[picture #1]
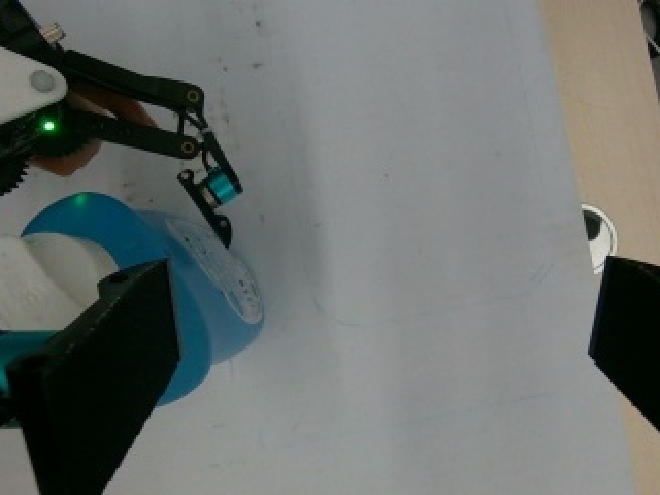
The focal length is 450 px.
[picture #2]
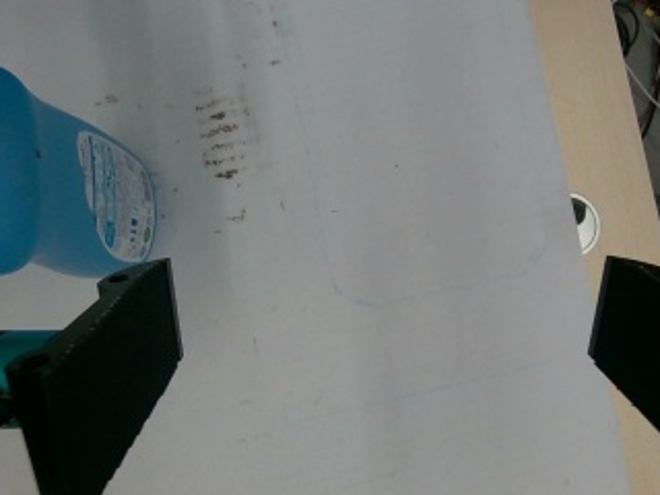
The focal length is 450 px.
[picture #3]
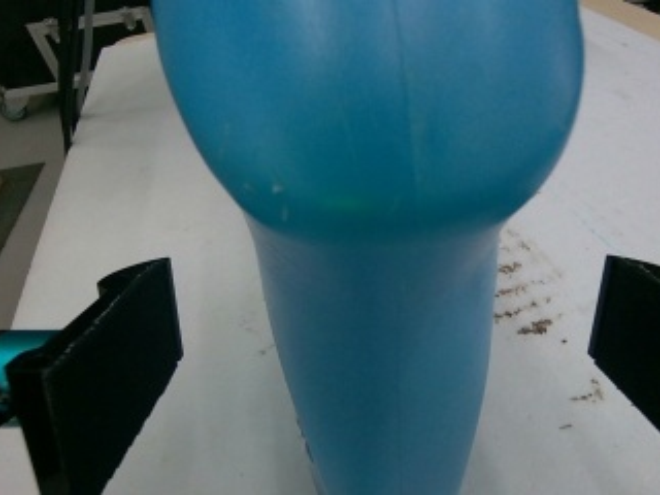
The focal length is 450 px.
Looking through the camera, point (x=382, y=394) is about 7.4 centimeters away.
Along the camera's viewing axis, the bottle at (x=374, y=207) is 4.1 centimeters out.
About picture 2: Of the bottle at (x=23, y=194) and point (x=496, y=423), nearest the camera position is the bottle at (x=23, y=194).
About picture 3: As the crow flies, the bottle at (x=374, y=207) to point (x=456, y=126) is 1.0 centimeters.
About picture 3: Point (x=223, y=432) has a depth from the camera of 17.6 centimeters.
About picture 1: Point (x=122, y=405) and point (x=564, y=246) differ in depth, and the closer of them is point (x=122, y=405).
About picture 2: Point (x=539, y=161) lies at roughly 35.8 centimeters from the camera.
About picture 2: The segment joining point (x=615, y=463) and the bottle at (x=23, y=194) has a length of 42.3 centimeters.
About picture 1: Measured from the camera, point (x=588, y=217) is 34.1 centimeters away.
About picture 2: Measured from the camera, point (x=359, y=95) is 35.1 centimeters away.
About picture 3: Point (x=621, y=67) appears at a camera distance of 36.0 centimeters.
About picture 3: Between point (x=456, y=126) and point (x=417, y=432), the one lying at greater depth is point (x=417, y=432).
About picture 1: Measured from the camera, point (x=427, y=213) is 32.1 centimeters away.
